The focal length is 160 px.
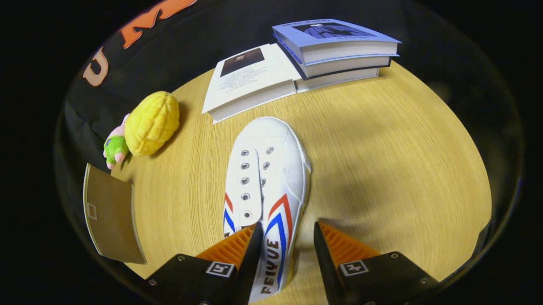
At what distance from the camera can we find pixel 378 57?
17.4 cm

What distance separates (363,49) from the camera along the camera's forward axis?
0.166 m

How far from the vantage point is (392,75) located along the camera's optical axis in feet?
0.710

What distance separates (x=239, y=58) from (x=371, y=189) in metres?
0.437

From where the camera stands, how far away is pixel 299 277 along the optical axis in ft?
0.438

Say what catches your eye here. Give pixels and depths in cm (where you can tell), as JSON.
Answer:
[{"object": "flat brown panel", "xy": [111, 218]}, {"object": "wooden table", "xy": [387, 174], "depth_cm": 15.7}, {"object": "yellow ridged plush toy", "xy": [152, 122]}, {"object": "white book", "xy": [248, 78], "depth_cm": 27.5}]

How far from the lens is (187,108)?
1.206ft

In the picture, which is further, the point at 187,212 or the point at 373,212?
the point at 187,212

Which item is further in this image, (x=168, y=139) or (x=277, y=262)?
(x=168, y=139)

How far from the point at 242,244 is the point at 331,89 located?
27.4 centimetres

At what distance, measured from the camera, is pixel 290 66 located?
9.97 inches

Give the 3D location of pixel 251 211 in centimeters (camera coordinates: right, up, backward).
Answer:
(-2.1, -6.7, -15.1)

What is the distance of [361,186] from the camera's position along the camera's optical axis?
163mm

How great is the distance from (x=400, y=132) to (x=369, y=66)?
142mm

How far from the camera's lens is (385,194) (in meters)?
0.148

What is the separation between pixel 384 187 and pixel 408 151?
69mm

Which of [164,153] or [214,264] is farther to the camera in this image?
[164,153]

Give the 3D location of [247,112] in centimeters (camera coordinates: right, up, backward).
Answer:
(-4.3, 7.9, -26.8)
